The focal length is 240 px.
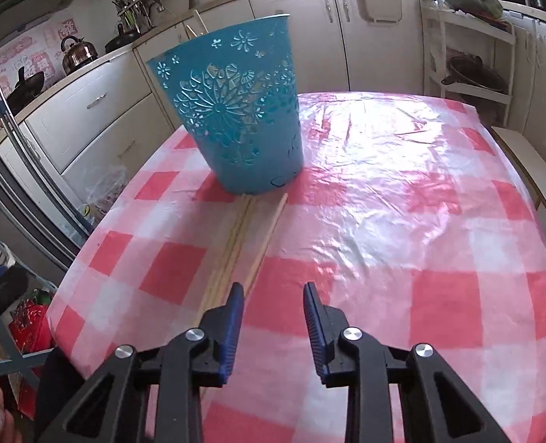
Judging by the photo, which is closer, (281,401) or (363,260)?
(281,401)

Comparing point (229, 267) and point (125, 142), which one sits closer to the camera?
point (229, 267)

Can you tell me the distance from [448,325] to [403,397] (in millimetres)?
83

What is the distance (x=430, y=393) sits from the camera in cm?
4.4

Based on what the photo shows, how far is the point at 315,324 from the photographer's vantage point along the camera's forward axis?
8.7 centimetres

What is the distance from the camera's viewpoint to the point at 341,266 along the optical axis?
162mm

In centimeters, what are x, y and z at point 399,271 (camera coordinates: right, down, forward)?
(8.8, 3.4, 14.6)

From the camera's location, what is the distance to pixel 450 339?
0.102m

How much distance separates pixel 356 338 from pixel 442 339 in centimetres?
8.6

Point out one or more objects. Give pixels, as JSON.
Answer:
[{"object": "shelf rack", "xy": [472, 58]}, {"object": "wooden bench", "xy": [530, 174]}]

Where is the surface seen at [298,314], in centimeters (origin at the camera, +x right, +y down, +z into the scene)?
(1.7, 6.1, 14.7)

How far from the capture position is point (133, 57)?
971 mm

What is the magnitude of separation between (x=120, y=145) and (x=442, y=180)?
1357 millimetres

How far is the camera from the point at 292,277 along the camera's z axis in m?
0.166

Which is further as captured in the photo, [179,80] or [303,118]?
[303,118]

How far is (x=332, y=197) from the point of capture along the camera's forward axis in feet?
0.689

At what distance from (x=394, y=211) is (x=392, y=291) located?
0.244ft

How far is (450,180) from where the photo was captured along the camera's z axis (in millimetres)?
185
